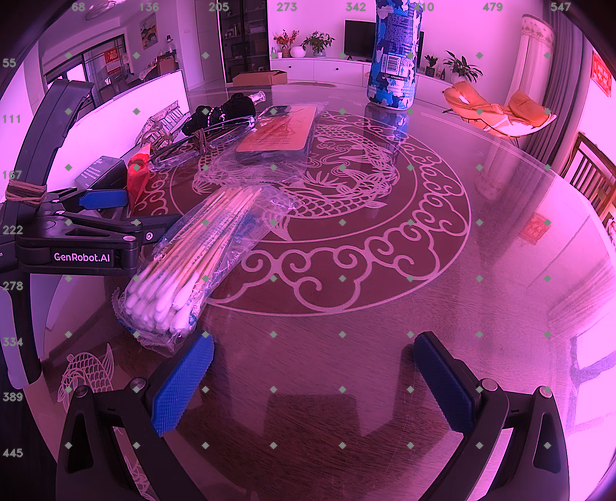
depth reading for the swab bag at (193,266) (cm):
11.7
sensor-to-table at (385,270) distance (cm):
14.1
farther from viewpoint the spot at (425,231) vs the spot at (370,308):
spot at (425,231)
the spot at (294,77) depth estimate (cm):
224.5
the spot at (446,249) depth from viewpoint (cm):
15.2
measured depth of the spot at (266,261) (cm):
14.6
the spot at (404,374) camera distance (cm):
10.4
